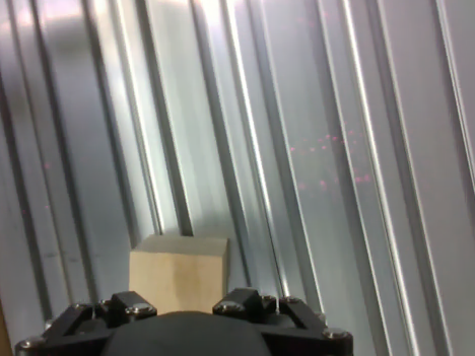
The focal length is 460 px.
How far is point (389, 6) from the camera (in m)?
0.321
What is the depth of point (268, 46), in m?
0.331
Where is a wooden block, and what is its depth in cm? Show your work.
Position in the image: (177, 264)
Edges: (130, 274), (226, 274)
Size in pixels = 226 - 130 = 96 px
Actual size: about 6.0 cm
Depth = focal length * actual size / size in pixels = 460 * 6.0 / 96 = 28.8 cm
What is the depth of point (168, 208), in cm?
34.3
